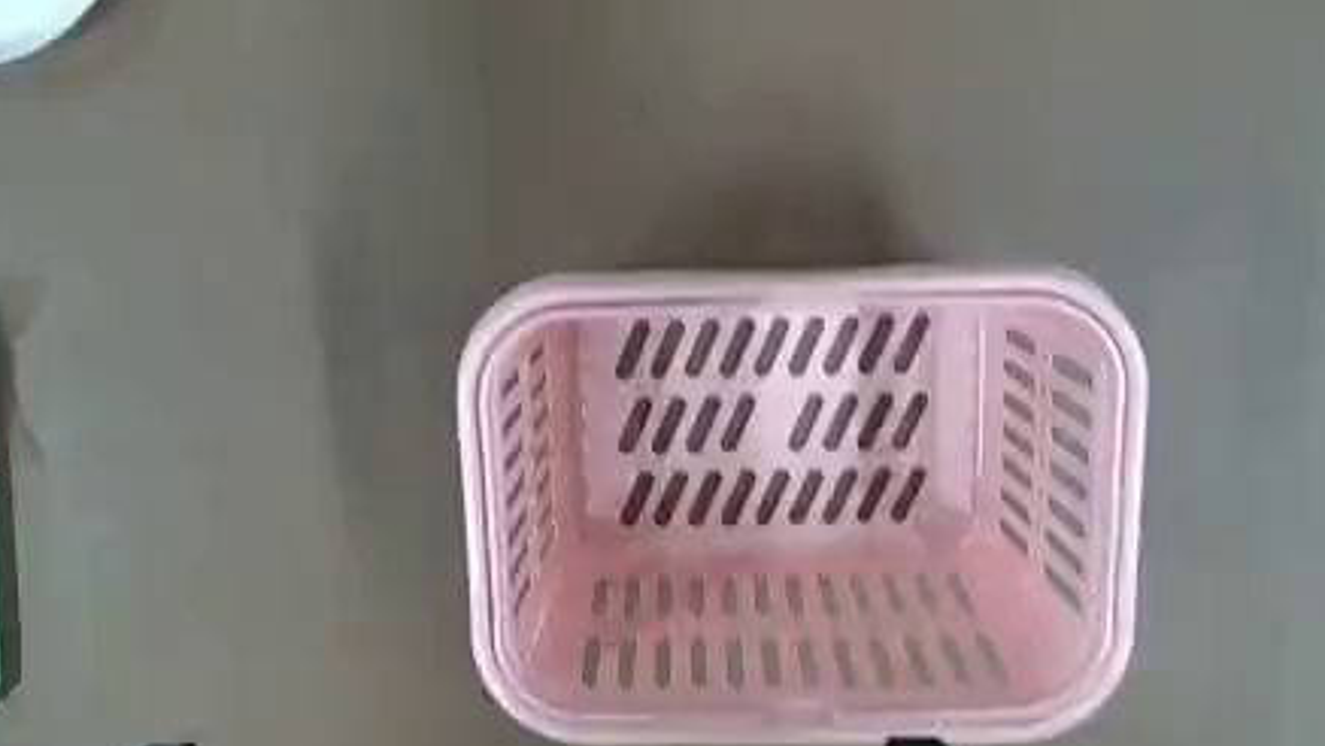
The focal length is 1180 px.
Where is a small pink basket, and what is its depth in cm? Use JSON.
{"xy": [786, 510], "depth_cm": 63.4}
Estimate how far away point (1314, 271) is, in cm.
59.0
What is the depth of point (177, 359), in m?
0.638
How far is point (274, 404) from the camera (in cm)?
63.9
